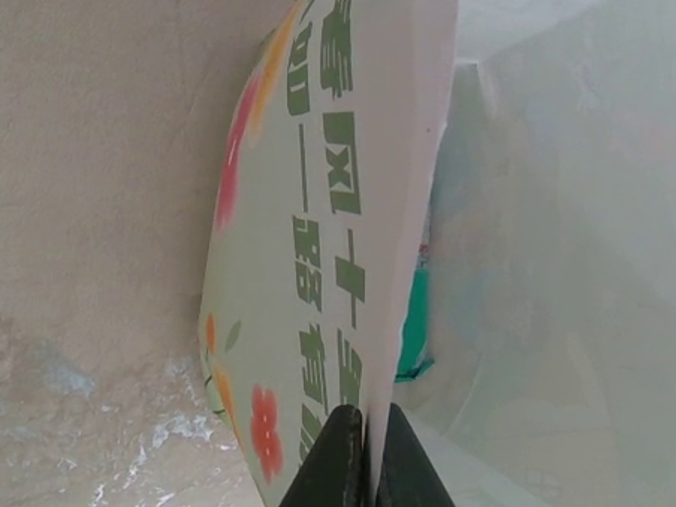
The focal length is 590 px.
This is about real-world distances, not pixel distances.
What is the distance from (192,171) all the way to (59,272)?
81mm

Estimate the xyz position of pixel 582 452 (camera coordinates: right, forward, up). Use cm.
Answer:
(9.6, 22.8, -7.8)

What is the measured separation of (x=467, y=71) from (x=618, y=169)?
0.358ft

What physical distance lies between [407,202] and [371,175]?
0.040 feet

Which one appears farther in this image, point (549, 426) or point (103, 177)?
point (103, 177)

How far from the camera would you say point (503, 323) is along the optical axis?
29.1 centimetres

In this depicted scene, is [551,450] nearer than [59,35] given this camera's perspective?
Yes

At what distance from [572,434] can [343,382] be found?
0.567 ft

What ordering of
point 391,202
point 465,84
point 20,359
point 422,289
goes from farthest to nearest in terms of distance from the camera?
point 422,289 > point 465,84 > point 20,359 > point 391,202

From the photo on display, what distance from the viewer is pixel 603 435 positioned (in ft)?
0.730

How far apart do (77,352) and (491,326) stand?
0.677 feet

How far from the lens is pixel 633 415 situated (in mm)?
214

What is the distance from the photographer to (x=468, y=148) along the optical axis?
316 mm

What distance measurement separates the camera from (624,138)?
8.99 inches

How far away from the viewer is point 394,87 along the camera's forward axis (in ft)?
0.280

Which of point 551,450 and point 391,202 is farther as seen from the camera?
point 551,450

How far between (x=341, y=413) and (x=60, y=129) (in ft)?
0.835

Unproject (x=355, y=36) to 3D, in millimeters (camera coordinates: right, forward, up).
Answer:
(3, 98, 37)

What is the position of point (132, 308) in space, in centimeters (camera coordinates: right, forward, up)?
(-10.3, 29.8, -2.8)

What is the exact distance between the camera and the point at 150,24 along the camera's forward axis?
0.298 metres

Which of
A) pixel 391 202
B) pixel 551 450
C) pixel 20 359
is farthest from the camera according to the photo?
pixel 20 359

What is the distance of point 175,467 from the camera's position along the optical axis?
1.010 feet

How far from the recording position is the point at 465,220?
0.321m
